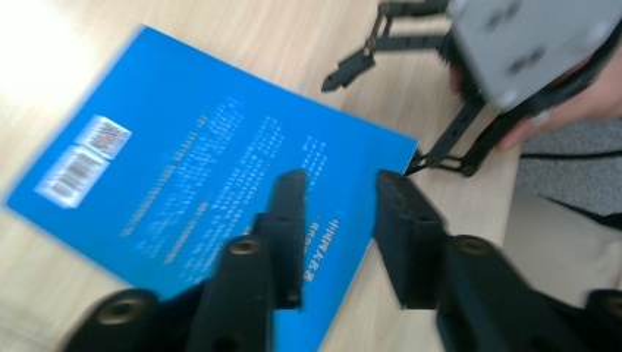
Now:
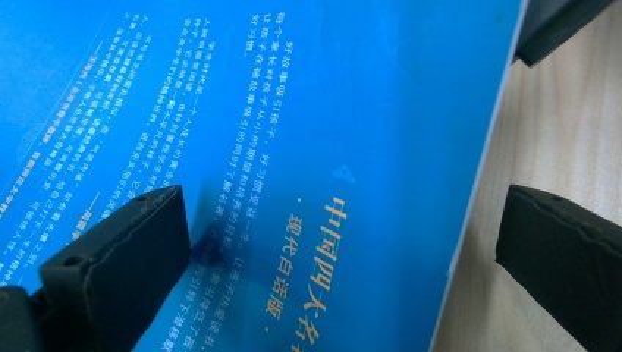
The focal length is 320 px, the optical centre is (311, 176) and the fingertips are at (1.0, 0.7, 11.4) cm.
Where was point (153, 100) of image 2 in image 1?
[243, 152]
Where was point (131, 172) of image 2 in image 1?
[230, 187]
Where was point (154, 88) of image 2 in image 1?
[244, 146]
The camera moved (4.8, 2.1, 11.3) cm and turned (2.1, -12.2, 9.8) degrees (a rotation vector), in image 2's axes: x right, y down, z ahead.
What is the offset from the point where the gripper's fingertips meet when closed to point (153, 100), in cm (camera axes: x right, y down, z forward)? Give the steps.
Same point in image 1: (243, 152)
Lens distortion: small
With the camera's turn undone = (243, 152) rotated by (-2.1, 12.2, -9.8) degrees = (310, 170)
Disparity in x = 310 - 153 = 157 px
Pixels from centre = 310 - 311 = -1 px
Depth = (focal length · move right - pixels from centre · move ahead) / disparity = (320 · 4.8 - (-1) · 11.3) / 157 = (1536 - (-11.3)) / 157 = 1547.3 / 157 = 9.9 cm
Right of the camera = (x - centre x) · depth / focal length = (153 - 311) · 9.9 / 320 = -4.9 cm
Down from the camera = (y - centre y) · depth / focal length = (100 - 176) · 9.9 / 320 = -2.4 cm
From the fingertips = (right, down, depth) - fingertips = (-4.9, -2.4, 9.9) - (1.0, 0.7, 11.4) = (-5.9, -3.1, -1.5) cm
Would the fingertips close on that exact spot? no
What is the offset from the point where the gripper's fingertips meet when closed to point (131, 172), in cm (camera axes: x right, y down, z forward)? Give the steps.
Same point in image 1: (230, 187)
Lens distortion: small
With the camera's turn undone = (230, 187) rotated by (-2.1, 12.2, -9.8) degrees = (303, 206)
Disparity in x = 303 - 131 = 172 px
Pixels from centre = 303 - 311 = -8 px
Depth = (focal length · move right - pixels from centre · move ahead) / disparity = (320 · 4.8 - (-8) · 11.3) / 172 = (1536 - (-90.4)) / 172 = 1626.4 / 172 = 9.5 cm
Right of the camera = (x - centre x) · depth / focal length = (131 - 311) · 9.5 / 320 = -5.3 cm
Down from the camera = (y - centre y) · depth / focal length = (172 - 176) · 9.5 / 320 = -0.1 cm
From the fingertips = (right, down, depth) - fingertips = (-5.3, -0.1, 9.5) - (1.0, 0.7, 11.4) = (-6.3, -0.8, -1.9) cm
Would the fingertips close on that exact spot? no
